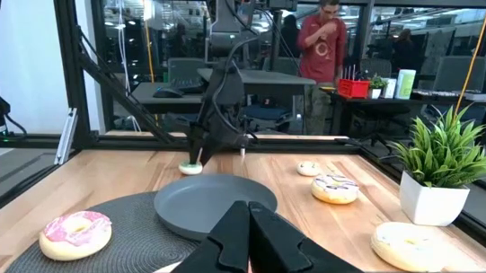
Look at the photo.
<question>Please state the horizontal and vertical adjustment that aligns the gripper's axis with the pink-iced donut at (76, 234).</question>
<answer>Go 19 centimetres left and 15 centimetres down.</answer>
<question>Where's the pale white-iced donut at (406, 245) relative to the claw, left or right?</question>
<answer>That's right.</answer>
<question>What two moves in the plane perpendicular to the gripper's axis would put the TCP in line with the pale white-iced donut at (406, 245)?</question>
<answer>Shift 22 centimetres right and 17 centimetres down.</answer>
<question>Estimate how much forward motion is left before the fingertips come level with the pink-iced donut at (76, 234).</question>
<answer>Around 21 centimetres to go.</answer>
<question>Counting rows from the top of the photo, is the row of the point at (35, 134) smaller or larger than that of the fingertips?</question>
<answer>The row number is smaller for the point at (35, 134).</answer>
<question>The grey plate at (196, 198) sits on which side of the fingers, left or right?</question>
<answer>Left, no doubt.</answer>
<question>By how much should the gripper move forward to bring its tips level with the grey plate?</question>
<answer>I'd say 35 centimetres.</answer>
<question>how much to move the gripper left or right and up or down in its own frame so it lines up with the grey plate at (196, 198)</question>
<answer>You'd move 5 centimetres left and 18 centimetres down.</answer>
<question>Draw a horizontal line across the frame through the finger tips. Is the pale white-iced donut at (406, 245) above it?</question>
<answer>No.</answer>
